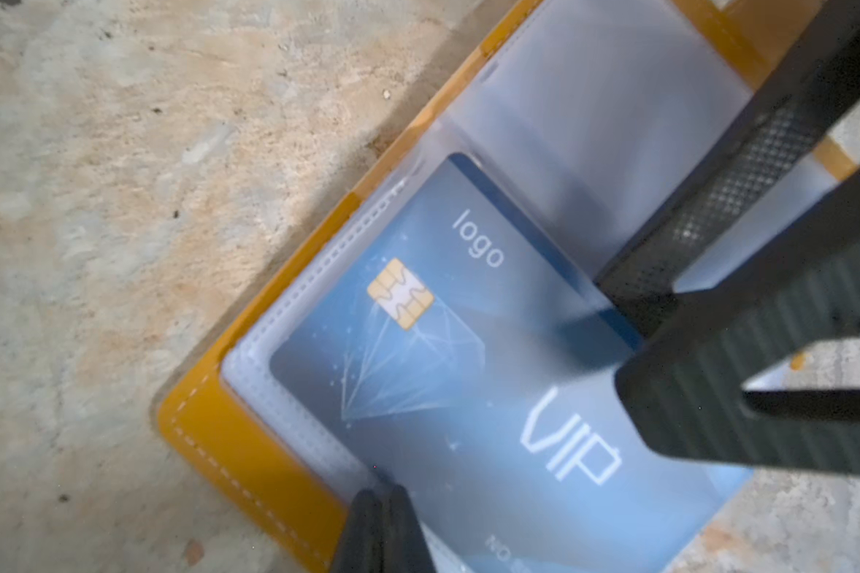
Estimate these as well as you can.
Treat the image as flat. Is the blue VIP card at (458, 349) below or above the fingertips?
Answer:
above
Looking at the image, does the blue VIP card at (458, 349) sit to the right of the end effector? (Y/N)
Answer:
Y
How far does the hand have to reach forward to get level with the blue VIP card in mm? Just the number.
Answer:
17
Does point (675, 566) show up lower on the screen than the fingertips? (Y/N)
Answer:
Y
